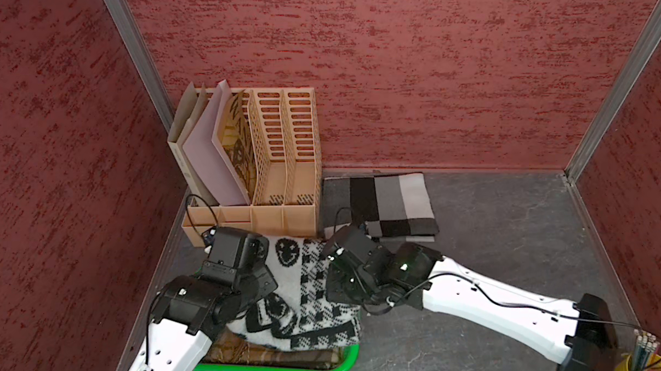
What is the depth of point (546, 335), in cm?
45.5
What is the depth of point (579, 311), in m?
0.463
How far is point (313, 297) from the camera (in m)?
0.769
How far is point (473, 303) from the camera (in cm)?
49.1
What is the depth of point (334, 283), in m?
0.671
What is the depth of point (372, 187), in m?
1.159
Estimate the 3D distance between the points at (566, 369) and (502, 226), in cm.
69.0
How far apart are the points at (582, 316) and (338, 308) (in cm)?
40.1
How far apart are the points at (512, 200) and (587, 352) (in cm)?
78.3
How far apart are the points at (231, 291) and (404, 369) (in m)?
0.481
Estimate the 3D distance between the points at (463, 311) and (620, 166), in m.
0.810
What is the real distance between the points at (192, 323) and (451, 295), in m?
0.318
